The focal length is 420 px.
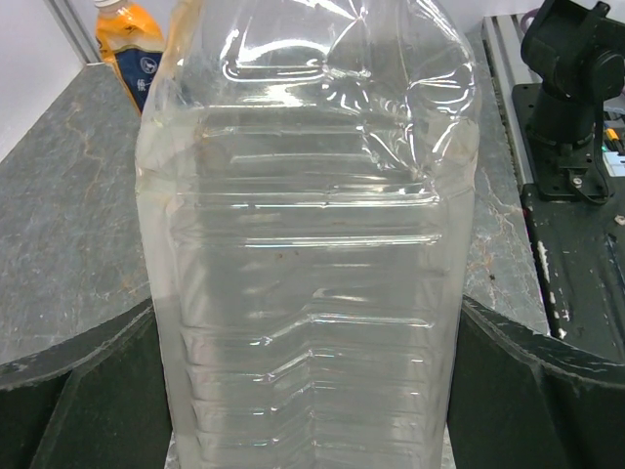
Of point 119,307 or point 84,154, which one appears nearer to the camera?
point 119,307

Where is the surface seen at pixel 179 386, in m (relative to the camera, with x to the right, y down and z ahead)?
(-0.033, 0.037, 0.103)

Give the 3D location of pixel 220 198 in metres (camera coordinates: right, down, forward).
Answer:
(-0.019, -0.007, 0.086)

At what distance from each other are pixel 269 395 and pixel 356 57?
0.08 metres

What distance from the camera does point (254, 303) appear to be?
93 mm

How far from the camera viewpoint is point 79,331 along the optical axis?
0.41m

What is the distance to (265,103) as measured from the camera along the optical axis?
84 mm

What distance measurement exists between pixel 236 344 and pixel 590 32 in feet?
1.34

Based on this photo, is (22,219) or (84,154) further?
(84,154)

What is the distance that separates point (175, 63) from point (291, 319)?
0.195 ft

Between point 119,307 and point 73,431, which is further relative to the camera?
point 119,307

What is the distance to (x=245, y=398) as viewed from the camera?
10.2 cm

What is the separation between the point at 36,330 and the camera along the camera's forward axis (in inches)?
16.48

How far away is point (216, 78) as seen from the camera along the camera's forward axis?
0.279 feet

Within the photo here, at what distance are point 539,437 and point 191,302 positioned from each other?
0.240ft

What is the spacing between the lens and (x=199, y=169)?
0.08 metres

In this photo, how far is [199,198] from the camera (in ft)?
0.28
